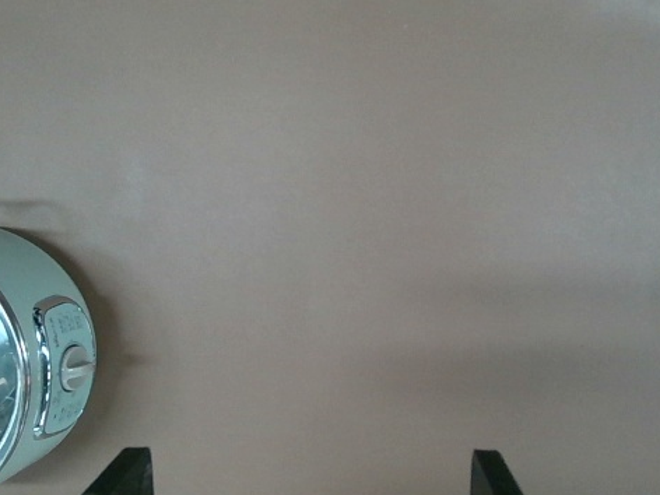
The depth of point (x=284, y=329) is 55.5 cm.
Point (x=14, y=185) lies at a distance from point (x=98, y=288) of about 13.5 cm.
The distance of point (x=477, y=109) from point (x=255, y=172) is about 23.4 cm.
